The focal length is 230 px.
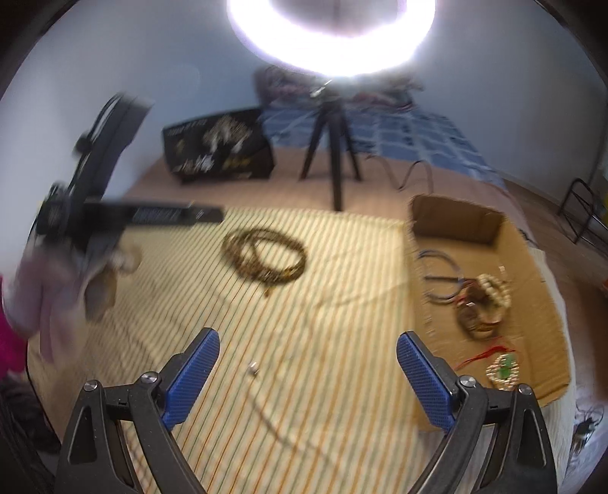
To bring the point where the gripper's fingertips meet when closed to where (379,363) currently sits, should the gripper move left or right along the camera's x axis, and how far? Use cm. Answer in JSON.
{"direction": "right", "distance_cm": 6.7}

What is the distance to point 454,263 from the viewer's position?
258mm

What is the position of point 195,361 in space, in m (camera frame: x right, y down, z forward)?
(-0.046, 0.041, 0.084)

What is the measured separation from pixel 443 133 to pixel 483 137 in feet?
2.497

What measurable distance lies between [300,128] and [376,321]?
27.25 inches

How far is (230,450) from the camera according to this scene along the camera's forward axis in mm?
146

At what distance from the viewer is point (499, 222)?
0.250 m

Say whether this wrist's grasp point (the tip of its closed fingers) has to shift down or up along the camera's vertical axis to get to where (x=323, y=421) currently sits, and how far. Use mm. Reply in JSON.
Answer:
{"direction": "down", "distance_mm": 97}

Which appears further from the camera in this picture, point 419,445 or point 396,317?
point 396,317

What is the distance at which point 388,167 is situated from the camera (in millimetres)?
458

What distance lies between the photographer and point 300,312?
23.7 cm

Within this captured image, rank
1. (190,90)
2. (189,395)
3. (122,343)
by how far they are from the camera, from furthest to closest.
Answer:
(190,90) > (122,343) > (189,395)

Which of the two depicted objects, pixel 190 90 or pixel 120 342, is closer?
pixel 120 342

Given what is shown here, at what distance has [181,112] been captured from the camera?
1.906ft

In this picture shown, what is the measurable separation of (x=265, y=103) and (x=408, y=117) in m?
0.717

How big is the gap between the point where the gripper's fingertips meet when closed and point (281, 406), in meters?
0.101

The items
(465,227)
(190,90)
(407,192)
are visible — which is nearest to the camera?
(465,227)

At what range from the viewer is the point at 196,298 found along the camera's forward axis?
0.254 m

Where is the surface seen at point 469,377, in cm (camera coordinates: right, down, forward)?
(6.3, 4.4, 6.6)

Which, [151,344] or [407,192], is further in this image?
[407,192]

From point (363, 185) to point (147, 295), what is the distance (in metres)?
0.401

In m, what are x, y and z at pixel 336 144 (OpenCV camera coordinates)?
(0.046, -0.176, 0.313)

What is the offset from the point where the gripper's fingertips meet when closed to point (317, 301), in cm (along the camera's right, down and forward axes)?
(1.2, 0.4, 11.6)

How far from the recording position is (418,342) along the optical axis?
0.094m

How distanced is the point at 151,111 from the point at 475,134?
179.2 cm

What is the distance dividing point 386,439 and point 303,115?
41.00 inches

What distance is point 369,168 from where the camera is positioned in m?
0.458
